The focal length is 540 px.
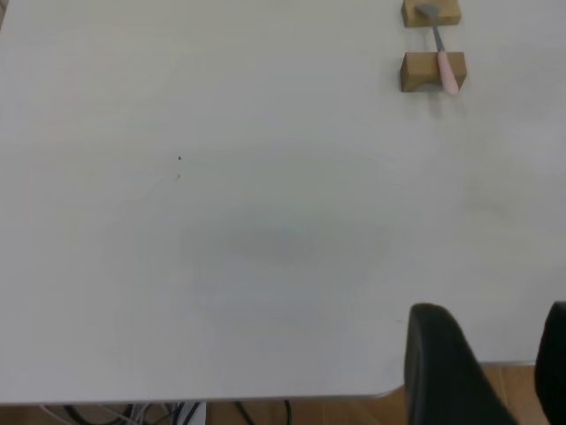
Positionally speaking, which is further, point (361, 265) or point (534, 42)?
point (534, 42)

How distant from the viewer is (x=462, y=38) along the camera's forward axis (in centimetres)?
60.8

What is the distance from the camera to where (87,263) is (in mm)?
494

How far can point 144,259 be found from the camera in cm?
49.5

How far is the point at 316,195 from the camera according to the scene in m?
0.523

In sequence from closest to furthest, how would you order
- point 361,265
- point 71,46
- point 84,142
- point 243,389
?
1. point 243,389
2. point 361,265
3. point 84,142
4. point 71,46

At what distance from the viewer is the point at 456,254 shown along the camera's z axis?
0.497 metres

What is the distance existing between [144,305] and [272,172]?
174mm

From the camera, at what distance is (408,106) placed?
1.864 feet

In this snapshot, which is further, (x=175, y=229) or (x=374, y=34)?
(x=374, y=34)

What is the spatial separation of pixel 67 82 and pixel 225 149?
0.190m

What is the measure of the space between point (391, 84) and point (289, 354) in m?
0.306

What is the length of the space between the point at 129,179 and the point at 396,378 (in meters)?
0.309

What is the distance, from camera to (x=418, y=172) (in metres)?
0.534

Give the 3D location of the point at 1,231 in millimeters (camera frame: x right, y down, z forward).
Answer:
(-267, 12, 509)

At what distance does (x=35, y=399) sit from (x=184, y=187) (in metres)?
0.222

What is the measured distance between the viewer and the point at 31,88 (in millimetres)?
580

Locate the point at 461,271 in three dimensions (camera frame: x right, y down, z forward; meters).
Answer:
(0.155, 0.047, 0.489)

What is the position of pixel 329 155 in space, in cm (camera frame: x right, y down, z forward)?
(4.1, -6.4, 54.3)

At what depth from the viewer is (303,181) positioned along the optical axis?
53.0 centimetres

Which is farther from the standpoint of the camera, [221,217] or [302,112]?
[302,112]

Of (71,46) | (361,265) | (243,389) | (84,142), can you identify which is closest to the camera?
(243,389)

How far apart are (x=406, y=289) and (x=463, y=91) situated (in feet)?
0.762
